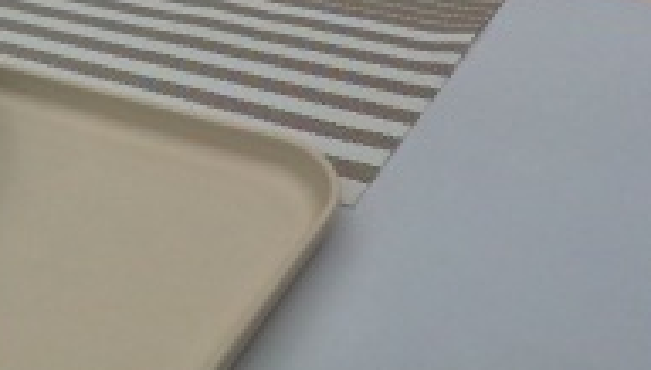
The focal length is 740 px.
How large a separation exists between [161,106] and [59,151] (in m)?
0.04

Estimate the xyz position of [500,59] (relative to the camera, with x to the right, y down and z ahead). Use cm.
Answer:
(7.9, -5.8, 34.7)

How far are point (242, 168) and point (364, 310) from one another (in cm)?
7.6

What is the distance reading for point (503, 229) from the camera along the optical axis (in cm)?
24.5

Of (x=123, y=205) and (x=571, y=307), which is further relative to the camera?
(x=123, y=205)

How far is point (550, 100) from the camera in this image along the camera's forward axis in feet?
1.04

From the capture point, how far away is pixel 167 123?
27.4 cm

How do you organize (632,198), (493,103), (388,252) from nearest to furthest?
(388,252) < (632,198) < (493,103)

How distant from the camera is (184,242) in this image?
9.01 inches

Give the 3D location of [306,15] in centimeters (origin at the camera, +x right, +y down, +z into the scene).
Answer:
(-1.0, -8.8, 38.2)

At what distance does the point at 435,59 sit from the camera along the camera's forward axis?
1.126ft

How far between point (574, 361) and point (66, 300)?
14.0cm

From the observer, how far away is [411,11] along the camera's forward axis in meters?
0.39

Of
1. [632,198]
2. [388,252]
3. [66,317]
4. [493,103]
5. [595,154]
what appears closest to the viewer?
[66,317]

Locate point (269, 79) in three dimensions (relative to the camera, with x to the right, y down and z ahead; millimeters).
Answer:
(-25, -46, 322)

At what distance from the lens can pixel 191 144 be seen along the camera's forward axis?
0.27 m

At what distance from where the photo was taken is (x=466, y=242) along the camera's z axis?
0.24m

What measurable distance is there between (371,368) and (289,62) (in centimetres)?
17.9

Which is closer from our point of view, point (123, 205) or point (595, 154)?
point (123, 205)

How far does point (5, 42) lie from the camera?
34.9 cm

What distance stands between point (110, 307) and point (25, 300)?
25 mm

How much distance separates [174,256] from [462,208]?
98 mm

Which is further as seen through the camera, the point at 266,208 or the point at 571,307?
the point at 266,208
